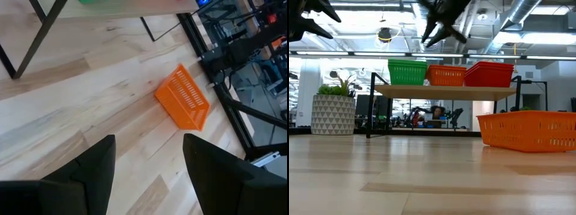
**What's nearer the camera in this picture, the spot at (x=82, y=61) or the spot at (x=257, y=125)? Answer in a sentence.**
Out of the spot at (x=82, y=61) and the spot at (x=257, y=125), closest to the camera is the spot at (x=82, y=61).

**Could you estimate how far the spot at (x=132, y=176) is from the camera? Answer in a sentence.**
Along the camera's viewing axis, the spot at (x=132, y=176) is 37.9 centimeters out.

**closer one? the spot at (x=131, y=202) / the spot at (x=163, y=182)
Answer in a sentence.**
For the spot at (x=131, y=202) versus the spot at (x=163, y=182), closer to the camera is the spot at (x=131, y=202).

